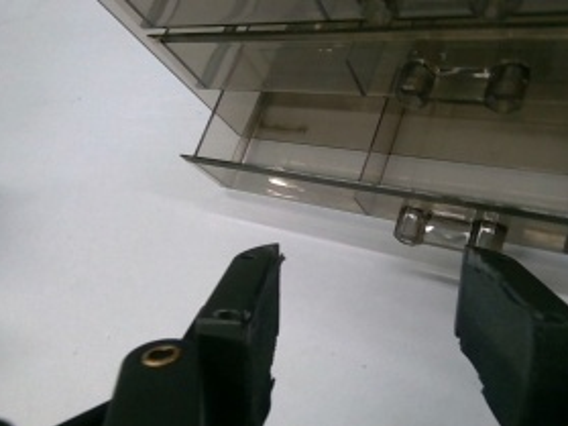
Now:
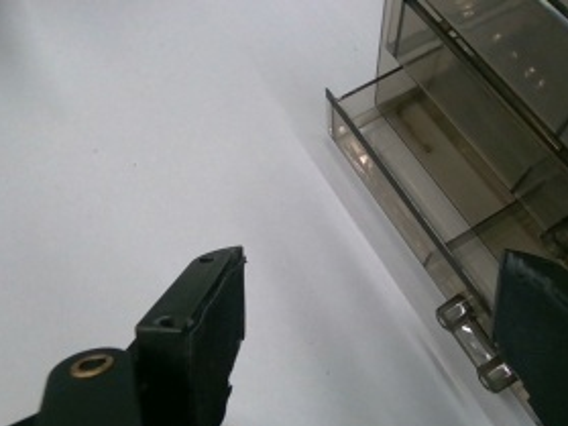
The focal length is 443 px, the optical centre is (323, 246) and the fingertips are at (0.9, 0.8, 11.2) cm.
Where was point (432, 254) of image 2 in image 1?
[356, 198]
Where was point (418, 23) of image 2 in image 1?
[205, 48]
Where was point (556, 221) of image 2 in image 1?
[392, 78]
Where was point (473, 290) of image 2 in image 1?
[408, 194]
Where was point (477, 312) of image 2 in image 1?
[427, 208]
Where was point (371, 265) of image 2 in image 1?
[328, 250]
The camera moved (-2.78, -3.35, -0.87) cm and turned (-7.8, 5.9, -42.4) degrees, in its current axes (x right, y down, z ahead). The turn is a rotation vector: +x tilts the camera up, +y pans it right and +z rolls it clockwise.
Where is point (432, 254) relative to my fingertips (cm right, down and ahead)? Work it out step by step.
Match in image 1: (356, 198)
Lens distortion: small
Corrected for the turn = (356, 198) rotated by (7.8, -5.9, 42.4) degrees = (360, 161)
Disparity in y = 161 - 254 = -93 px
Pixels from centre = 161 - 246 = -85 px
Depth = (focal length × move down - pixels from centre × move ahead) / disparity = (443 × (-3.35) - (-85) × (-0.87)) / (-93) = (-1484.05 - 73.95) / (-93) = -1558 / (-93) = 16.8 cm
Right of the camera = (x - centre x) × depth / focal length = (432 - 323) × 16.8 / 443 = 4.1 cm
Down from the camera = (y - centre y) × depth / focal length = (254 - 246) × 16.8 / 443 = 0.3 cm
From the fingertips = (right, down, depth) - fingertips = (4.1, 0.3, 16.8) - (0.9, 0.8, 11.2) = (3.2, -0.5, 5.6) cm
Between the fingers? no
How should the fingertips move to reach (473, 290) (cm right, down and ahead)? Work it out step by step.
Match in image 1: (408, 194)
Lens distortion: small
Corrected for the turn = (408, 194) rotated by (7.8, -5.9, 42.4) degrees = (400, 194)
Disparity in y = 194 - 290 = -96 px
Pixels from centre = 194 - 246 = -52 px
Depth = (focal length × move down - pixels from centre × move ahead) / disparity = (443 × (-3.35) - (-52) × (-0.87)) / (-96) = (-1484.05 - 45.24) / (-96) = -1529.29 / (-96) = 15.9 cm
Right of the camera = (x - centre x) × depth / focal length = (473 - 323) × 15.9 / 443 = 5.4 cm
Down from the camera = (y - centre y) × depth / focal length = (290 - 246) × 15.9 / 443 = 1.6 cm
From the fingertips = (right, down, depth) - fingertips = (5.4, 1.6, 15.9) - (0.9, 0.8, 11.2) = (4.5, 0.8, 4.7) cm
Between the fingers? no
